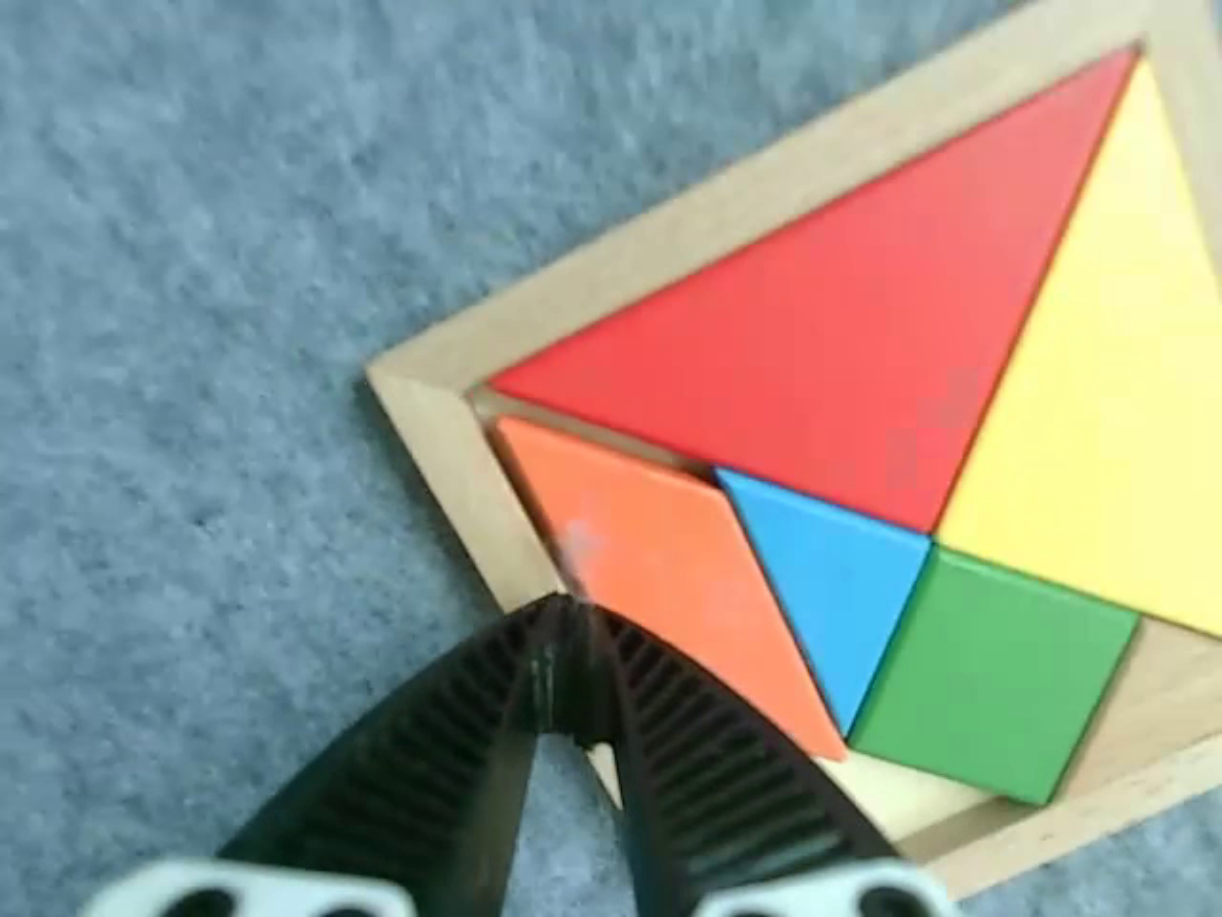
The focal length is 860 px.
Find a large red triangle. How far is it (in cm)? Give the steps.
Location: (841, 323)
Endpoints: (806, 216), (948, 491)
Size in pixels = sqrt((948 - 806)**2 + (491 - 216)**2) = 309 px
Actual size ~ 4.4 cm
Depth = focal length * actual size / size in pixels = 860 * 4.4 / 309 = 12.2 cm
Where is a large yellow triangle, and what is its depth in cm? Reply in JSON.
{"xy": [1096, 421], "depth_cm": 12.4}
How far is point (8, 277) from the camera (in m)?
0.123
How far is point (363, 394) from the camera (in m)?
0.129
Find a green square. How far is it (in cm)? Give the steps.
Location: (991, 669)
Endpoints: (950, 776), (1036, 579)
Size in pixels = sqrt((1036 - 950)**2 + (776 - 579)**2) = 215 px
Actual size ~ 3.4 cm
Depth = focal length * actual size / size in pixels = 860 * 3.4 / 215 = 13.6 cm
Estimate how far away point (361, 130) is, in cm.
12.0
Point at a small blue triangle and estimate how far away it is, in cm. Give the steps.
Location: (841, 572)
Endpoints: (782, 603), (925, 535)
Size in pixels = sqrt((925 - 782)**2 + (603 - 535)**2) = 158 px
Actual size ~ 2.3 cm
Depth = focal length * actual size / size in pixels = 860 * 2.3 / 158 = 12.5 cm
